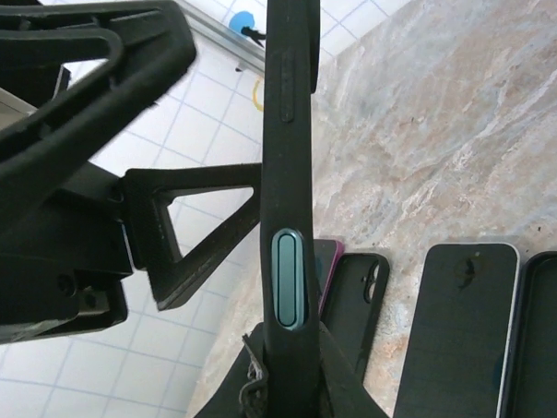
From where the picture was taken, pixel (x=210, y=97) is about 70.1 centimeters away.
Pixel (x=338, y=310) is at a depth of 34.5 centimeters.
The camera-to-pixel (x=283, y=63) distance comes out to 7.9 centimeters.
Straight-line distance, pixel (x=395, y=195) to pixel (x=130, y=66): 31.4 centimeters.
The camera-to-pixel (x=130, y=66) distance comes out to 6.7 centimeters.
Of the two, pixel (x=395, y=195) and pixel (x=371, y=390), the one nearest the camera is pixel (x=371, y=390).
